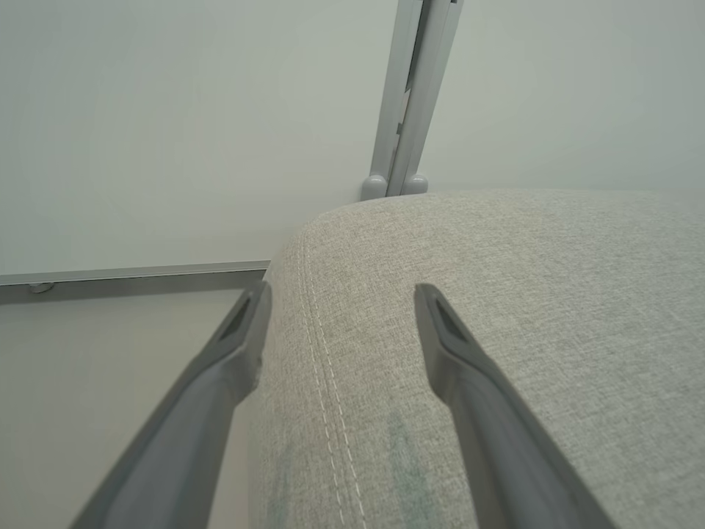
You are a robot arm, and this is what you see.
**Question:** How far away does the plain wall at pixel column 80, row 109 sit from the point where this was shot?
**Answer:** Maybe 39.5 cm.

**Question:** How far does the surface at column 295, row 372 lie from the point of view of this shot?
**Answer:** The camera is 18.6 cm from the surface at column 295, row 372.

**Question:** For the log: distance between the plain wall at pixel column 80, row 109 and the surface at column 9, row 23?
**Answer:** Roughly 10.0 cm in a straight line.

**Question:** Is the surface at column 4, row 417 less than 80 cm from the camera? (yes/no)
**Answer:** Yes

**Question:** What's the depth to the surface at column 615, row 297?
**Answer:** 19.2 cm.

